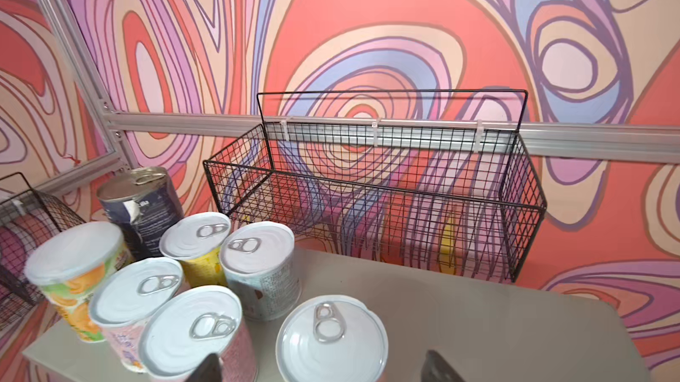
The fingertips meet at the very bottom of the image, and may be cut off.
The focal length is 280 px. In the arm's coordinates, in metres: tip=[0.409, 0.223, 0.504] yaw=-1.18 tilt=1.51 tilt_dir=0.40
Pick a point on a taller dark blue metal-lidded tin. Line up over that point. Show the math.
Taller dark blue metal-lidded tin: pixel (142, 211)
Spot straight below the gripper: below the picture
Gap right in the picture: about -0.192 m
Gap up in the picture: about 0.209 m
Picture right, in the arm's axes = (cos(yaw), sin(yaw)) = (cos(-1.18), sin(-1.18)) = (0.381, -0.925)
Picture up, in the arm's axes = (-sin(yaw), cos(yaw)) = (0.925, 0.381)
Move = gap right * picture right + gap up * picture up = -0.192 * (0.381, -0.925) + 0.209 * (0.925, 0.381) = (0.120, 0.257) m
Target = tip + move = (0.409, 0.223) + (0.120, 0.257) = (0.529, 0.480) m
Length of the move = sqrt(0.120^2 + 0.257^2) = 0.284 m
Lined up already (within 0.02 m)? 0.284 >= 0.02, so no
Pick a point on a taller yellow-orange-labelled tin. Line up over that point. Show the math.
Taller yellow-orange-labelled tin: pixel (75, 287)
Spot straight below the gripper: below the picture
Gap right in the picture: about -0.220 m
Gap up in the picture: about 0.128 m
Picture right, in the arm's axes = (cos(yaw), sin(yaw)) = (cos(-1.18), sin(-1.18)) = (0.381, -0.925)
Picture up, in the arm's axes = (-sin(yaw), cos(yaw)) = (0.925, 0.381)
Move = gap right * picture right + gap up * picture up = -0.220 * (0.381, -0.925) + 0.128 * (0.925, 0.381) = (0.035, 0.252) m
Target = tip + move = (0.409, 0.223) + (0.035, 0.252) = (0.444, 0.475) m
Length of the move = sqrt(0.035^2 + 0.252^2) = 0.254 m
Lined up already (within 0.02 m)? 0.254 >= 0.02, so no
